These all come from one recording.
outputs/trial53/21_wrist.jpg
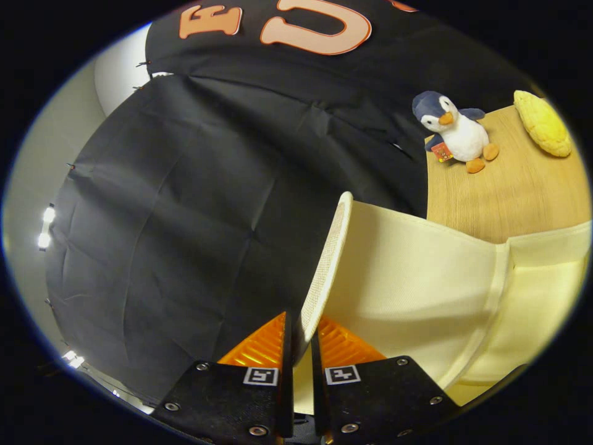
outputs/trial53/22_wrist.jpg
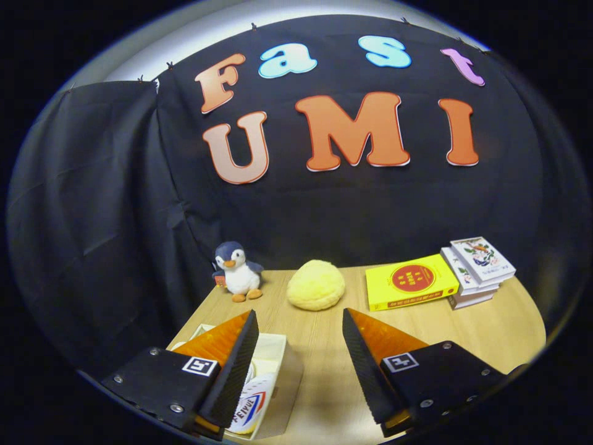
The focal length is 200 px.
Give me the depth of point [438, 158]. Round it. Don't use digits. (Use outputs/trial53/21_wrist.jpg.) fourteen inches
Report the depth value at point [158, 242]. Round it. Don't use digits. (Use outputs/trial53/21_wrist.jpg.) twenty-one inches
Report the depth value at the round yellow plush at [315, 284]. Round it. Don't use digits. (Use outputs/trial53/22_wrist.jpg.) twenty inches
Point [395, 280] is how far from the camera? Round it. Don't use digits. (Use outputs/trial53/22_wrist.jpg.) twenty inches
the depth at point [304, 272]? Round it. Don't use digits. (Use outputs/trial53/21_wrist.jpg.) twenty-seven inches
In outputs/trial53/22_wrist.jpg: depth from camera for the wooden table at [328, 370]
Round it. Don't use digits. thirteen inches
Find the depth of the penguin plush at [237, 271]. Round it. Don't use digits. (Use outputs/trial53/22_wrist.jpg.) twenty-four inches
